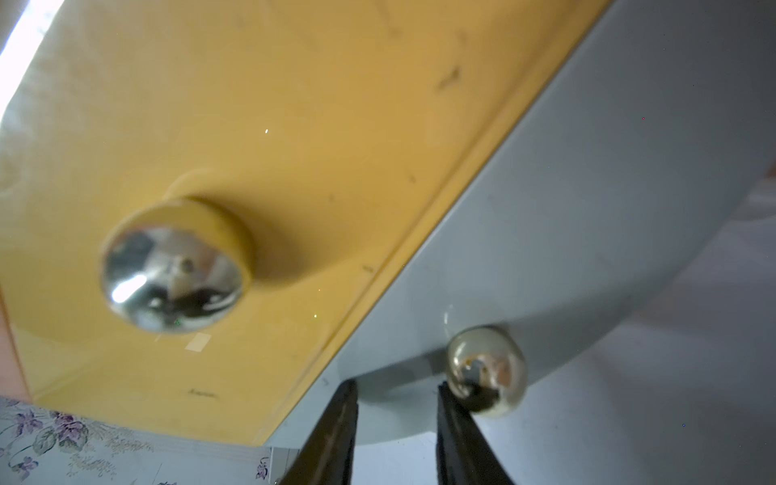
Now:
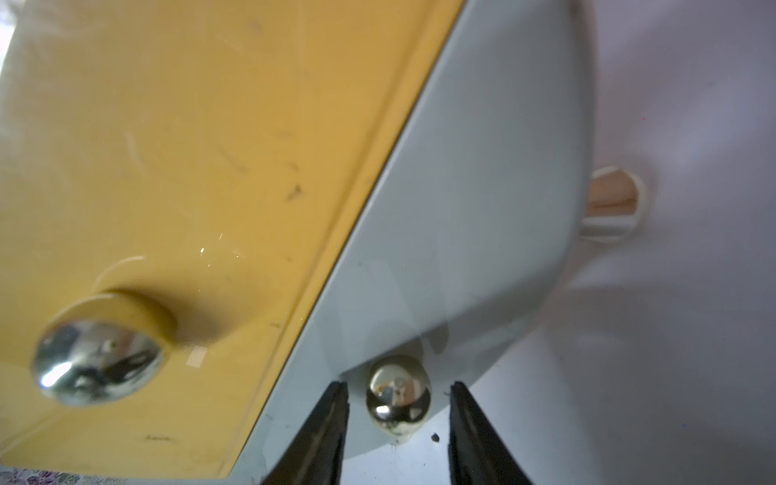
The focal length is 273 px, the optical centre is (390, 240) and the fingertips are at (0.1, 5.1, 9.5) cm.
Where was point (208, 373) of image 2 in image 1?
[275, 323]
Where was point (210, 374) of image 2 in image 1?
[277, 325]
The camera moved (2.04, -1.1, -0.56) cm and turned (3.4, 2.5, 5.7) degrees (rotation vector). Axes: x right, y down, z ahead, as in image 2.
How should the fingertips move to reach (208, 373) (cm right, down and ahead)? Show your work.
In image 1: (275, 323)
Lens distortion: small
Without the rotation = (275, 323) rotated by (-3.4, -2.5, -5.7) degrees = (268, 355)
Parallax in x = 268 - 208 = 60 px
Pixels from centre = 268 - 390 = -122 px
Depth = (focal length · move right - pixels from centre · move ahead) / parallax = (273 · 2.04 - (-122) · (-0.56)) / 60 = (556.92 - 68.32) / 60 = 488.6 / 60 = 8.1 cm
Right of the camera ≈ -5.5 cm
Down from the camera ≈ 3.7 cm
Offset = (right, down, depth) - fingertips = (-5.5, 3.7, 8.1) - (0.1, 5.1, 9.5) = (-5.6, -1.4, -1.4) cm
Between the fingers? no
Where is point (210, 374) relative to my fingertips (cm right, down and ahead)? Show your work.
In image 1: (277, 325)
Lens distortion: small
Without the rotation = (277, 325) rotated by (-3.4, -2.5, -5.7) degrees = (270, 357)
Parallax in x = 270 - 210 = 60 px
Pixels from centre = 270 - 390 = -120 px
Depth = (focal length · move right - pixels from centre · move ahead) / parallax = (273 · 2.04 - (-120) · (-0.56)) / 60 = (556.92 - 67.2) / 60 = 489.72 / 60 = 8.2 cm
Right of the camera ≈ -5.4 cm
Down from the camera ≈ 3.8 cm
Offset = (right, down, depth) - fingertips = (-5.4, 3.8, 8.2) - (0.1, 5.1, 9.5) = (-5.5, -1.3, -1.3) cm
Between the fingers? no
